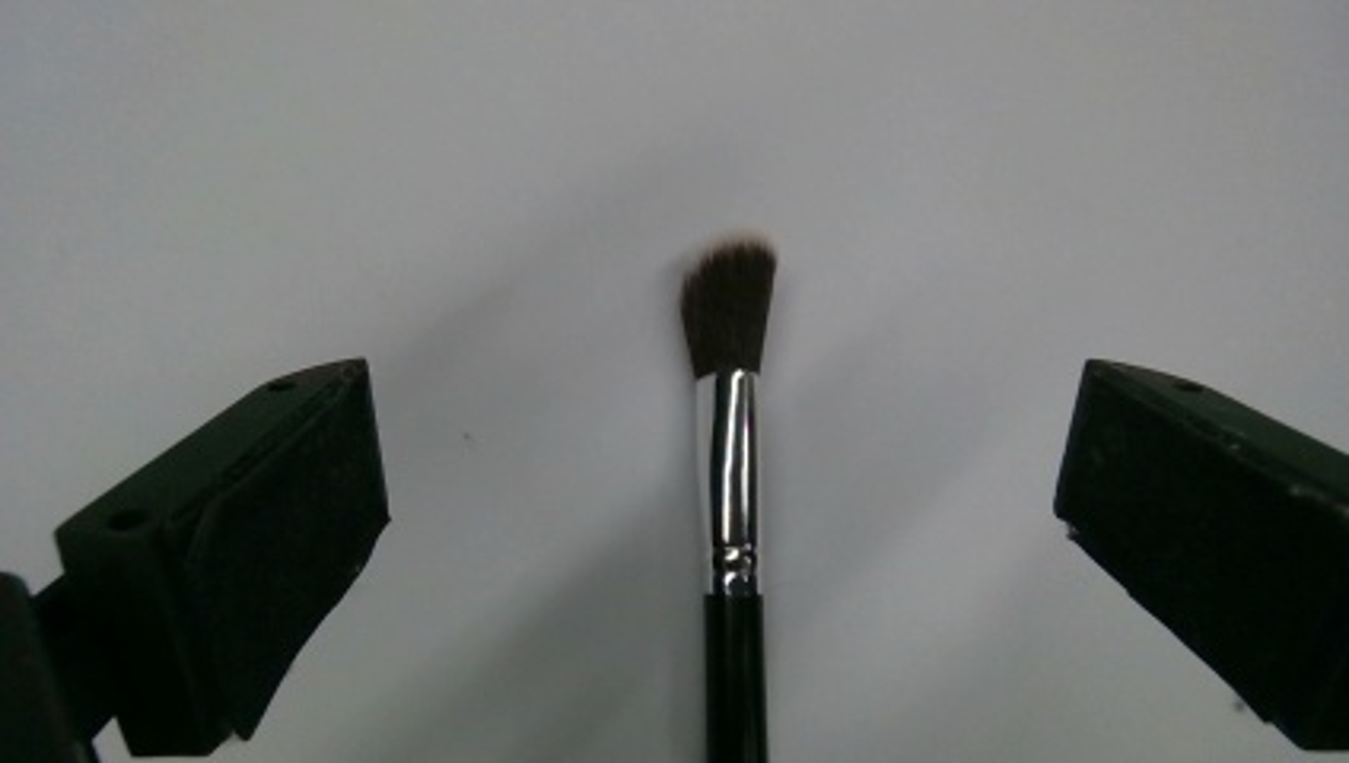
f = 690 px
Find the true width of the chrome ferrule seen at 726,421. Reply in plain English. Around 12 mm across.
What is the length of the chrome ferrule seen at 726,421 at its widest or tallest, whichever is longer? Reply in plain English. 47 mm.
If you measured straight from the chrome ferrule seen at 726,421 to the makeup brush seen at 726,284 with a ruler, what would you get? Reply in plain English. It comes to 30 mm.
